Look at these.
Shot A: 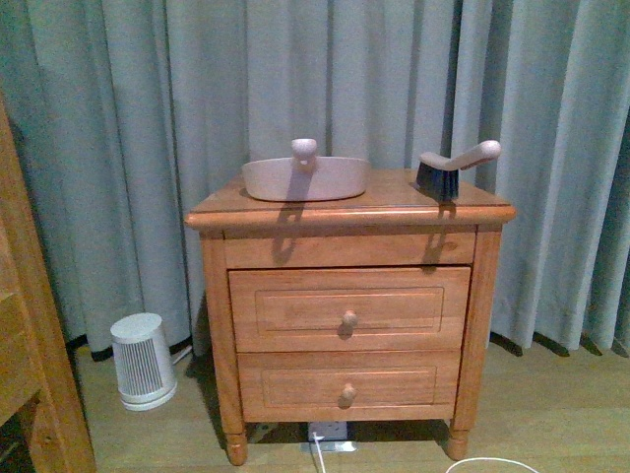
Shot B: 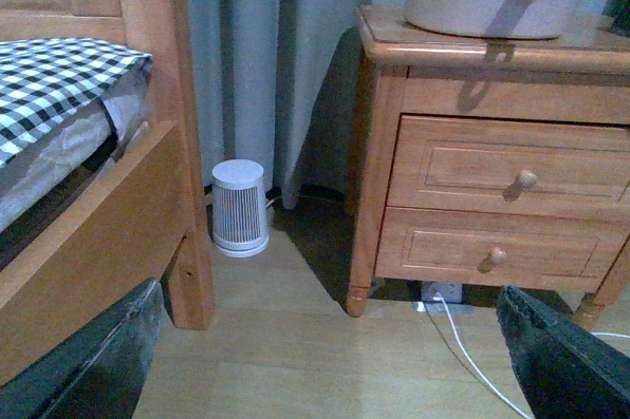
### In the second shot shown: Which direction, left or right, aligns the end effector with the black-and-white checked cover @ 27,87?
Left

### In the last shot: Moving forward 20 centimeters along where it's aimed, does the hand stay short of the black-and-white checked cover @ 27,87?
Yes

